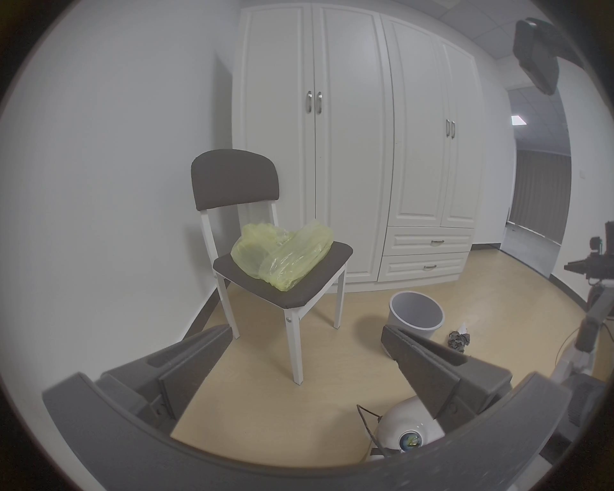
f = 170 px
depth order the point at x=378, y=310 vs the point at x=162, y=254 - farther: the point at x=378, y=310
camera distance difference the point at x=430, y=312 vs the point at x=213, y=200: 0.085 m
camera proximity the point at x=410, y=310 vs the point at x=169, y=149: the point at x=169, y=149
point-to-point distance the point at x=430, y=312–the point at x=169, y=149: 1.284 m
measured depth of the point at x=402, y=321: 0.493 m
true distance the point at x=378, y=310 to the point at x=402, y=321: 0.393 m
